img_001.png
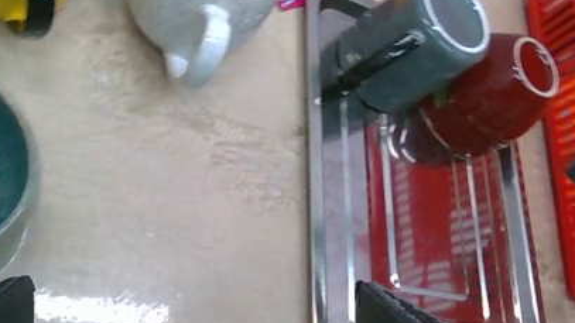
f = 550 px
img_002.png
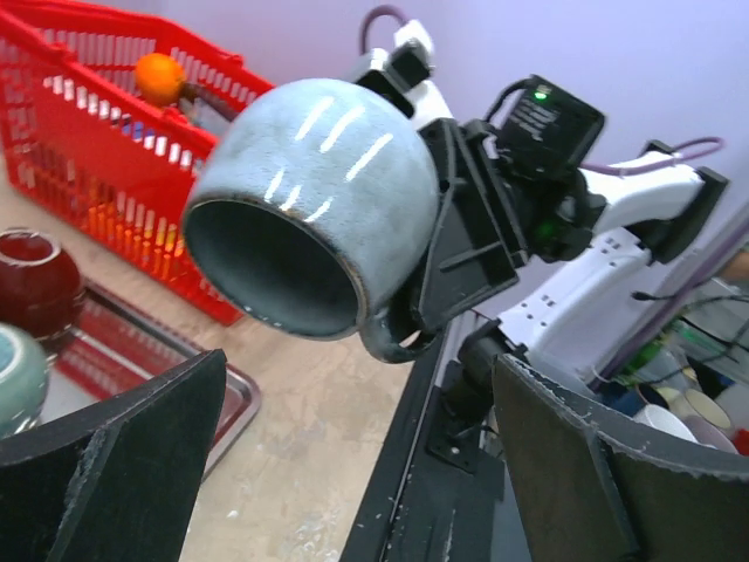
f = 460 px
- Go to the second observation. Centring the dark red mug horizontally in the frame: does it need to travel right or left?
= right
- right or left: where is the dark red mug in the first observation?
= right
